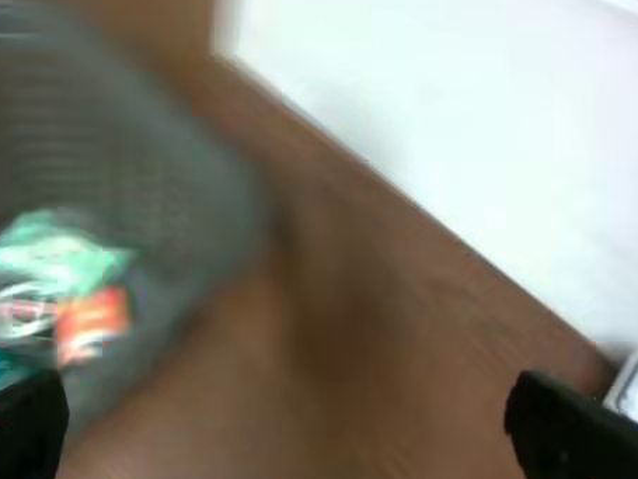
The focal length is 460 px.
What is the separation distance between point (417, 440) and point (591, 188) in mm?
346

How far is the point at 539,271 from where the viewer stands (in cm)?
64.3

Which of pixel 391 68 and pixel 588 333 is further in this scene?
pixel 588 333

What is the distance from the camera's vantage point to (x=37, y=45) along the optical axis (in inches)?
14.81

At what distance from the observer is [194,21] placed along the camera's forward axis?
0.711m

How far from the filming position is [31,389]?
0.082 m

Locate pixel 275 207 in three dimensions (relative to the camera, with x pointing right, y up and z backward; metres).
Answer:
(-0.064, 0.046, -0.650)

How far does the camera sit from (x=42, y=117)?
0.420 meters

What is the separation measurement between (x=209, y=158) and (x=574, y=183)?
41.5 cm

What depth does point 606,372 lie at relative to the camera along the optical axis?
64.4 cm

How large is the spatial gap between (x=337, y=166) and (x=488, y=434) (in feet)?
1.377

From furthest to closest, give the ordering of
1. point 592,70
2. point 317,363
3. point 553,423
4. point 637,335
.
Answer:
point 637,335 > point 317,363 > point 592,70 > point 553,423

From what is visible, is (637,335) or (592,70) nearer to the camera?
(592,70)

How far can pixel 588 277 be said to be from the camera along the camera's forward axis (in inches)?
23.76

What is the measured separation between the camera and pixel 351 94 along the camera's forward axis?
24.88 inches

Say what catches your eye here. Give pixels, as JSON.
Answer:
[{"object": "grey mesh basket", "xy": [136, 165]}]

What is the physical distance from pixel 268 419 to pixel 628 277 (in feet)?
1.511

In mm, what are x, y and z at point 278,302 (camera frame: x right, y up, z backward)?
(-53, -80, -576)
